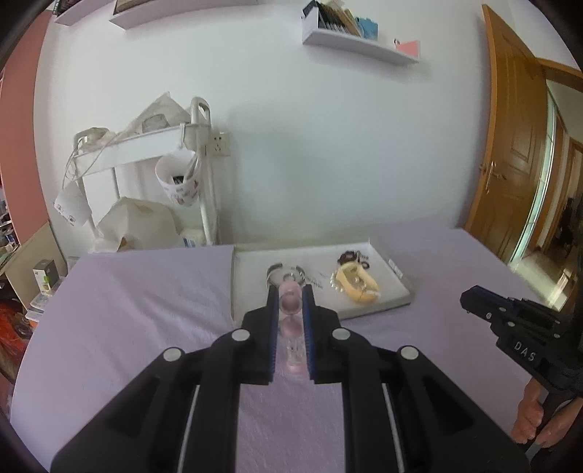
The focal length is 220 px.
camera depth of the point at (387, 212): 94.2 centimetres
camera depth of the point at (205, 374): 5.2 centimetres
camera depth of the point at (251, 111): 64.9 centimetres
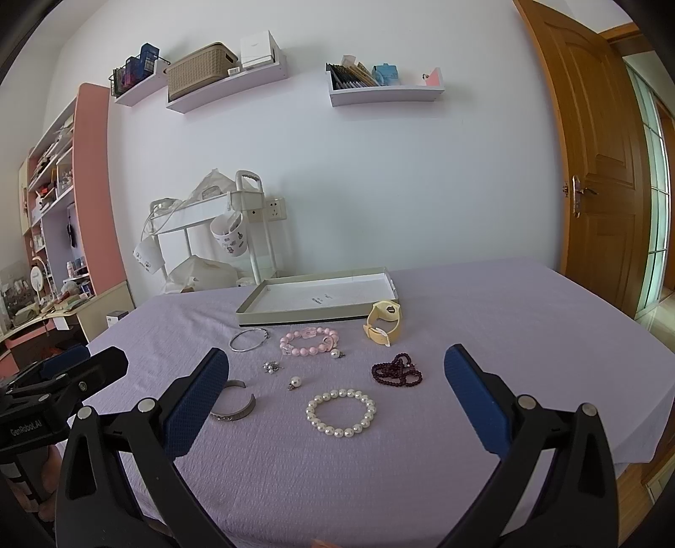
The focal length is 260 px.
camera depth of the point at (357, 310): 43.4 centimetres
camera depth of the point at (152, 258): 69.0 centimetres
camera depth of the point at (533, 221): 90.9 centimetres
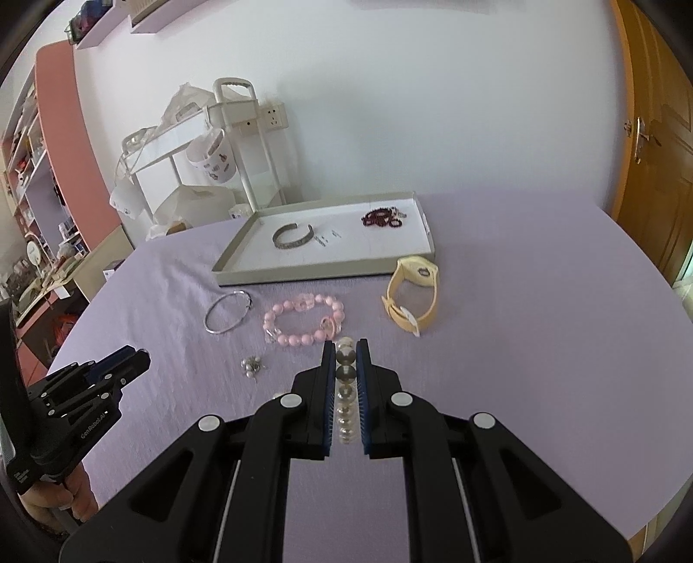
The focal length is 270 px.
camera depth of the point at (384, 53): 54.0 centimetres
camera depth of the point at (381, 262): 30.1 centimetres
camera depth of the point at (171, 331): 30.1 centimetres
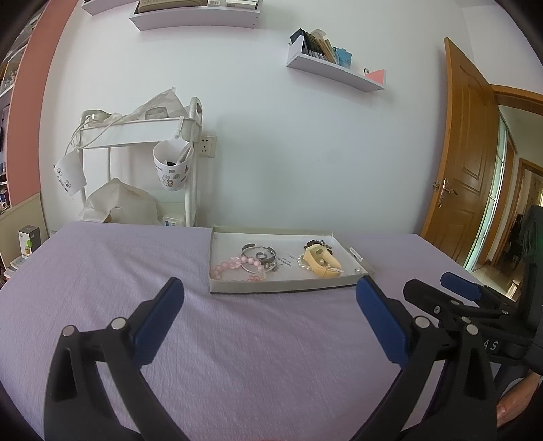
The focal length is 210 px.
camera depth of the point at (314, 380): 17.8 centimetres
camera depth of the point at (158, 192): 76.7 centimetres
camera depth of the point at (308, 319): 26.8 centimetres
